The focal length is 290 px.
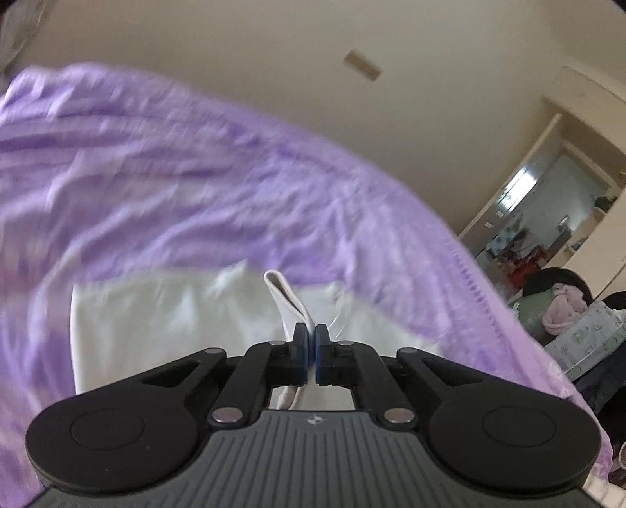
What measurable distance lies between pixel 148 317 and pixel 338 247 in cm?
41.4

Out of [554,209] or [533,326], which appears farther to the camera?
[554,209]

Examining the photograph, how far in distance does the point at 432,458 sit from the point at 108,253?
1.206ft

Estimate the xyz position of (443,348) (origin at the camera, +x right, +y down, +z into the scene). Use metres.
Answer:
(0.268, 0.184, 0.531)

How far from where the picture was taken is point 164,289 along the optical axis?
30.6 centimetres

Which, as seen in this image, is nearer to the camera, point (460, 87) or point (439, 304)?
point (439, 304)

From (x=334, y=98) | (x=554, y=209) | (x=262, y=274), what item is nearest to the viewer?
(x=262, y=274)

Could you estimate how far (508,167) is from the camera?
2288 mm

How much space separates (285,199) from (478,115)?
6.978 ft

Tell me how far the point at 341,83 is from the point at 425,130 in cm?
76.5

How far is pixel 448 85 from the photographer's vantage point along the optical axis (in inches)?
64.87

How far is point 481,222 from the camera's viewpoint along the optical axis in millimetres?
2630

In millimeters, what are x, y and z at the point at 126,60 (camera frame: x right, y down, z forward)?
(-1047, -1109, 1045)

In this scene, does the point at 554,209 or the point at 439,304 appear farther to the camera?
the point at 554,209

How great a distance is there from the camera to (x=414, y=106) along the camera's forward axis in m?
1.749

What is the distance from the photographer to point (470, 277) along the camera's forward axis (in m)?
0.880

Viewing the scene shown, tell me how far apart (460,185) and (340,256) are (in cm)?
230.5

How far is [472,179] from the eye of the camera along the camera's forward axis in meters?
2.330

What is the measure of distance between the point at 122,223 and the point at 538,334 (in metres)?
2.073

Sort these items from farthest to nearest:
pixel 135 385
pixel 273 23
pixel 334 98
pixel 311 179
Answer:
pixel 334 98, pixel 273 23, pixel 311 179, pixel 135 385

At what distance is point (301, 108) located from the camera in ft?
5.308

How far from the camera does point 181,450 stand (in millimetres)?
44

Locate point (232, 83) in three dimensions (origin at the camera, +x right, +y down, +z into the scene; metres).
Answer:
(-0.473, -1.024, 1.385)
